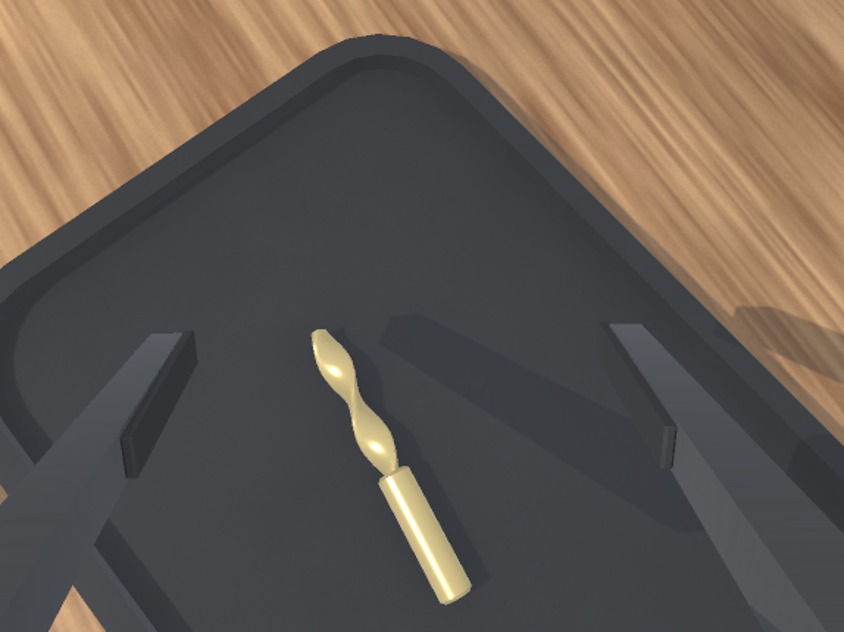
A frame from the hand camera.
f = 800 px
(1) in the cam frame, jaws up or down toward the drill bit
Solution: Camera frame says down.
(2) How far must the end effector move forward until its tips are level with the tray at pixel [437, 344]?
Solution: 2.3 inches along the approach axis.
(3) If the hand keeps moving straight where it points, how far until the fingertips are level with the drill bit?
Solution: 1.1 inches or so.
(4) Depth estimate for the spot at pixel [281, 601], please.
Solution: It's about 7.8 inches away.
